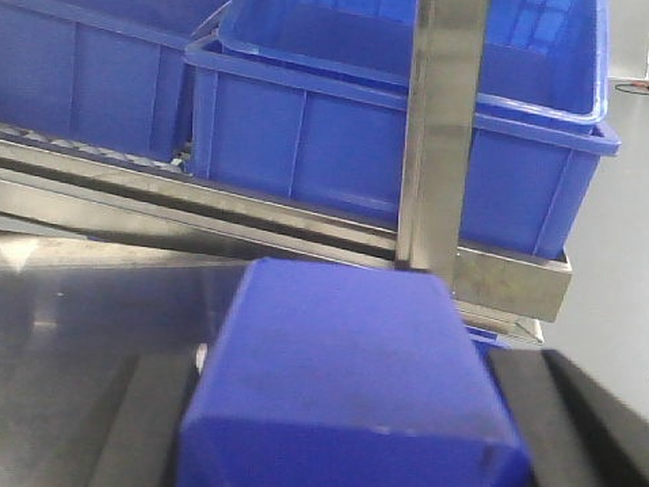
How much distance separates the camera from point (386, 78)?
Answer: 0.687 m.
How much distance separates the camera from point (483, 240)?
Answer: 0.757 m.
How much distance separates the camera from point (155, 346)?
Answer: 0.578 m.
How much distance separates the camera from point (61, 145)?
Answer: 0.827 m.
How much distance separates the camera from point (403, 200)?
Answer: 0.676 m.
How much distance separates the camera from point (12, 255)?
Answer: 0.712 m.
